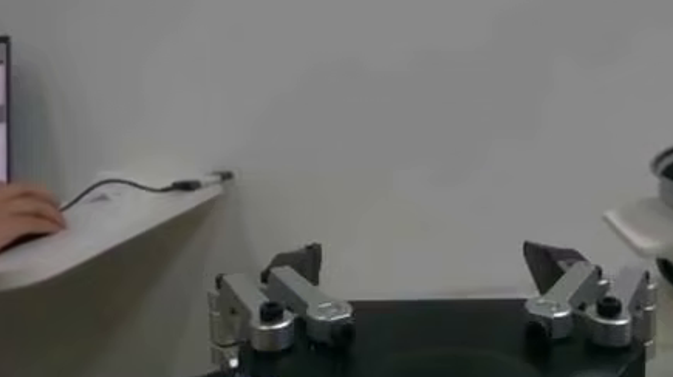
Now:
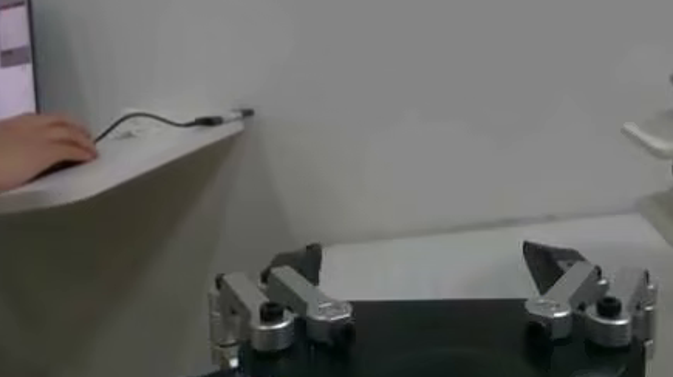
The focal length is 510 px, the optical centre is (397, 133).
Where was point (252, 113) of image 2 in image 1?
[232, 176]
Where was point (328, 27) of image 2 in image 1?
[311, 90]
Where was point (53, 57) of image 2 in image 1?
[28, 116]
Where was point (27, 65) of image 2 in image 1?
[0, 125]
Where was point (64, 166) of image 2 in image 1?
[28, 238]
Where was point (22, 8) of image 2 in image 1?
[0, 67]
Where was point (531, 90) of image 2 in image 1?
[514, 157]
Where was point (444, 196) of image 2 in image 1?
[427, 264]
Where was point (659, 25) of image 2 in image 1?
[640, 94]
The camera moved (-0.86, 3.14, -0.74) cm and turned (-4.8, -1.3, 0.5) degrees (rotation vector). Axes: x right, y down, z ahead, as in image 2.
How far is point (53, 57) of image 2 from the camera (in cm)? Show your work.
Same point in image 1: (28, 116)
Lens distortion: small
Without the rotation = (28, 116) rotated by (4.8, 1.3, -0.5) degrees = (43, 77)
Disparity in y = 77 - 57 = 20 px
Pixels from centre = 77 - 133 = -56 px
Depth = (focal length * move down - pixels from centre * move ahead) / disparity = (510 * 3.14 - (-56) * (-0.74)) / 20 = (1601.4 - 41.44) / 20 = 1559.96 / 20 = 78.0 cm
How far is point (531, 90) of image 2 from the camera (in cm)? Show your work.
Same point in image 1: (514, 157)
Lens distortion: small
Without the rotation = (514, 157) rotated by (4.8, 1.3, -0.5) degrees = (526, 113)
Disparity in y = 113 - 90 = 23 px
Pixels from centre = 113 - 133 = -20 px
Depth = (focal length * move down - pixels from centre * move ahead) / disparity = (510 * 3.14 - (-20) * (-0.74)) / 23 = (1601.4 - 14.8) / 23 = 1586.6 / 23 = 69.0 cm
